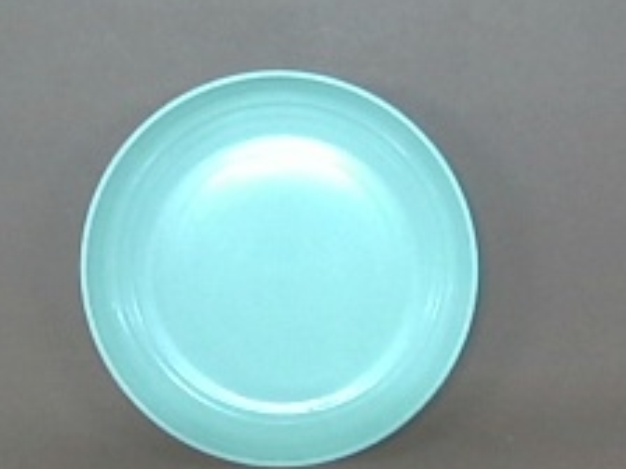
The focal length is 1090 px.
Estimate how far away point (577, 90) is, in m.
0.55
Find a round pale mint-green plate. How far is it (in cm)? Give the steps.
Location: (275, 244)
Edge pixels: (82, 268), (476, 268)
Size in the image = 476 − 82 = 394 px
Real size ≈ 19.6 cm
Distance = focal length × real size / size in the image = 1090 × 19.6 / 394 = 54.2 cm
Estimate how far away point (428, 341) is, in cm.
55.1
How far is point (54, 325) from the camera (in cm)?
56.5
